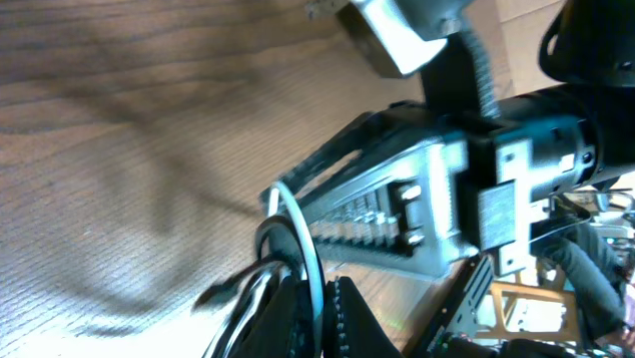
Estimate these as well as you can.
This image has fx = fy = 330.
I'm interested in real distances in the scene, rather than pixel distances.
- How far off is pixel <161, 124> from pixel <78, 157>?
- 2.2 in
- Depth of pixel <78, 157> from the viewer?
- 8.1 in
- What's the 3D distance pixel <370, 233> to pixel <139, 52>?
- 8.2 in
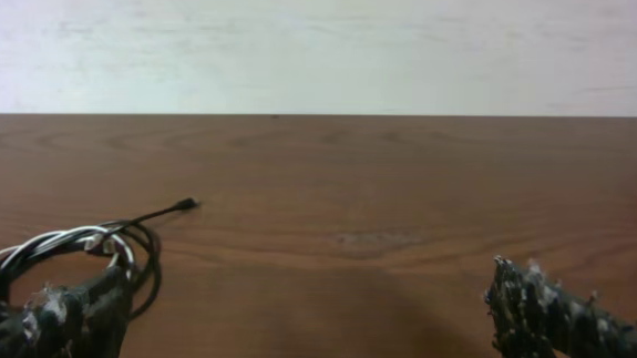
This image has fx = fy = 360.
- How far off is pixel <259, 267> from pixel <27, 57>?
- 22.3 in
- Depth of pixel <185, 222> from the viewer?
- 14.7 in
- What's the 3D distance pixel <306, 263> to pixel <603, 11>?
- 21.4 in
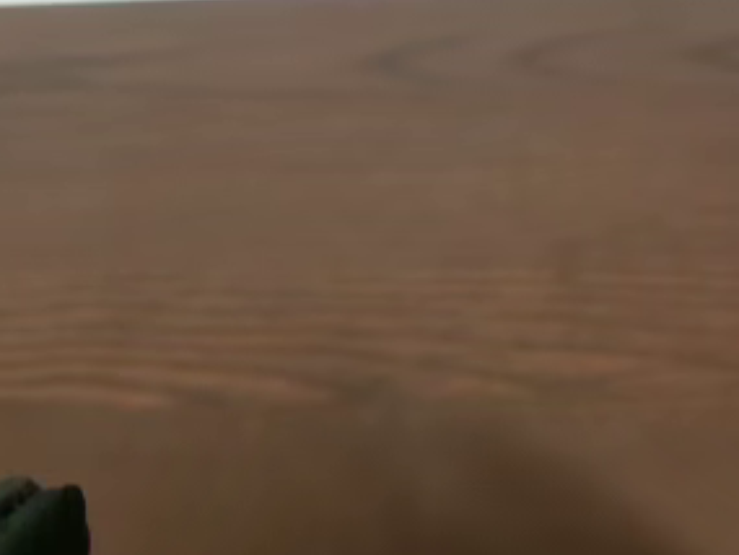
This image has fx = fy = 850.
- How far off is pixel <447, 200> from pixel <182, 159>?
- 5.8 in
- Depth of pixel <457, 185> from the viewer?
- 16.6 in
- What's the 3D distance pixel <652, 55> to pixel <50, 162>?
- 13.7 in
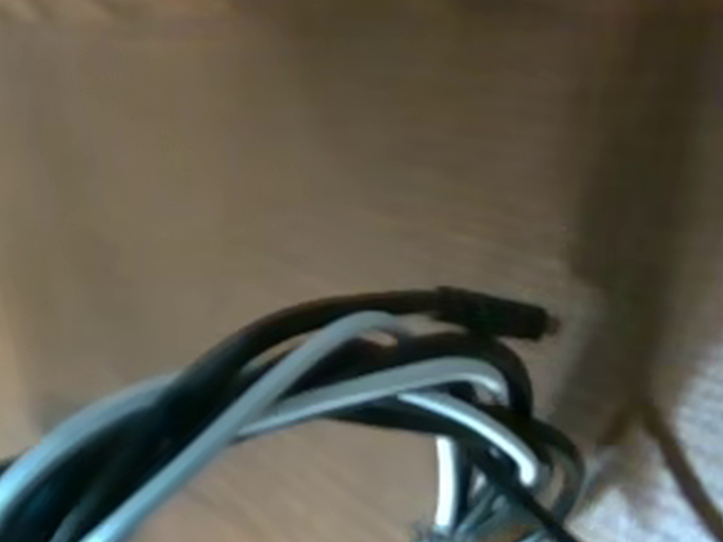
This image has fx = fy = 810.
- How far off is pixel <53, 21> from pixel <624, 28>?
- 10.8 in
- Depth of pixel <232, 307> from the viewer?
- 11.1 in
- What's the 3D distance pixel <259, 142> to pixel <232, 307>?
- 2.3 in
